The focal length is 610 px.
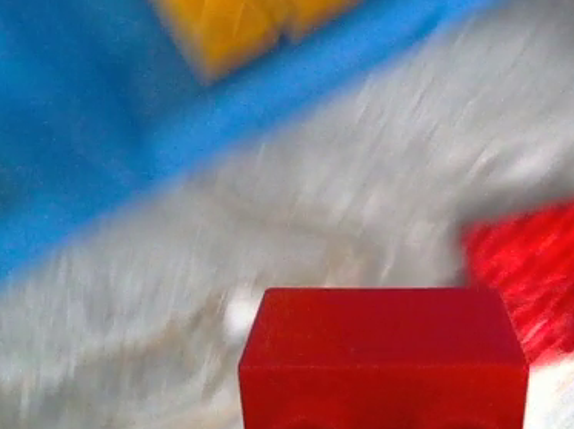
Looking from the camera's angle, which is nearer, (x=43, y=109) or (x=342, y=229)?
(x=43, y=109)

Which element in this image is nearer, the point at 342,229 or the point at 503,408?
the point at 503,408

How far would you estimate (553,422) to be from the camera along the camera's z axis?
0.26 metres

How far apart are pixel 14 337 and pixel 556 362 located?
216 millimetres

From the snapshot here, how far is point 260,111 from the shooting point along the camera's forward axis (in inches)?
7.49

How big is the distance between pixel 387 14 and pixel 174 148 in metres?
0.08

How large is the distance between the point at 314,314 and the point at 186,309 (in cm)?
17.9

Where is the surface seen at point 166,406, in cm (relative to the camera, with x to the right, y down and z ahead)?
(-4.8, 7.8, 24.9)

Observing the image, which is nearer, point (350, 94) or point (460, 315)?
point (460, 315)

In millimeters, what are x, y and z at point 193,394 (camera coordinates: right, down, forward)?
(-38, 73, 249)

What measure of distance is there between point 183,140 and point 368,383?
0.14 meters

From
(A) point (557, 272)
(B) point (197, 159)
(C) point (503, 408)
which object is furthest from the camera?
(A) point (557, 272)

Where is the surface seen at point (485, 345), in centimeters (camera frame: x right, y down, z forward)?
(2.2, 1.5, 6.6)

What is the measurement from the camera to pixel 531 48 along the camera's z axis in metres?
0.24

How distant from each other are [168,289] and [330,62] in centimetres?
11.3

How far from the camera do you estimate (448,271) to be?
25.0 centimetres

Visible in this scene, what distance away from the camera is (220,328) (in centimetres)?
24.8

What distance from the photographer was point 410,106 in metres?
0.24

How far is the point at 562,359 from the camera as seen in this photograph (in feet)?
0.77

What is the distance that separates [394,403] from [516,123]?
210 millimetres

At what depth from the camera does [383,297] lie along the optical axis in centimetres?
7.8

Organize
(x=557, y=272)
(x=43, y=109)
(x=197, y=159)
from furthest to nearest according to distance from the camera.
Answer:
(x=557, y=272)
(x=197, y=159)
(x=43, y=109)

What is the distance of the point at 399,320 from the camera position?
72 millimetres
